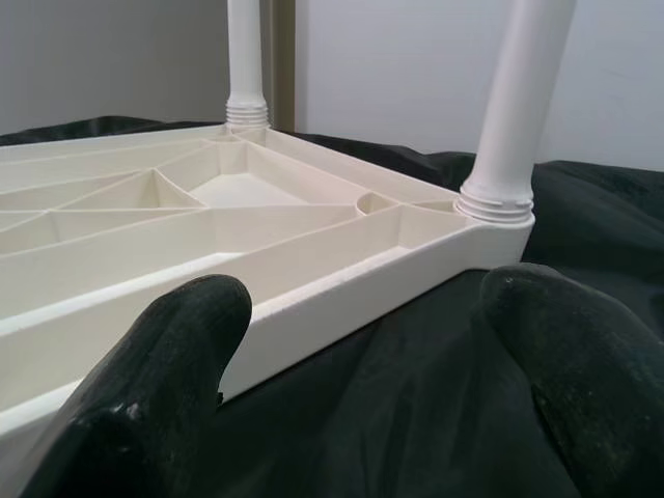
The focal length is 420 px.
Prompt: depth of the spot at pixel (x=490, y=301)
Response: The z-distance from the camera to the spot at pixel (x=490, y=301) is 0.095m.

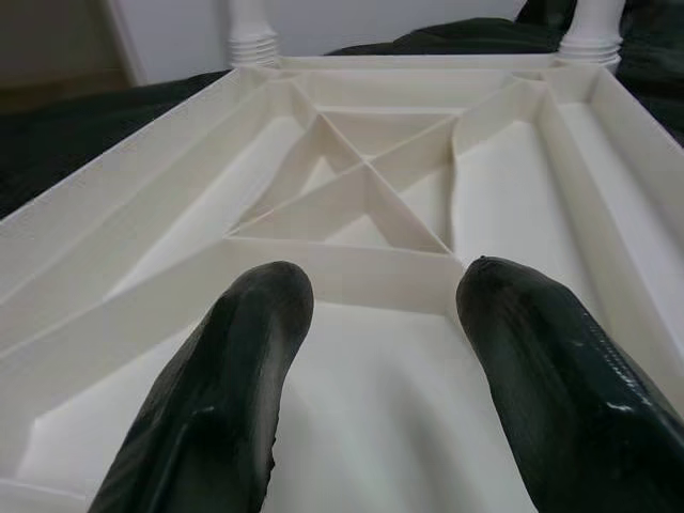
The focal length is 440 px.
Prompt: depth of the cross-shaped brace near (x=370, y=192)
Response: The z-distance from the camera to the cross-shaped brace near (x=370, y=192) is 0.223m.

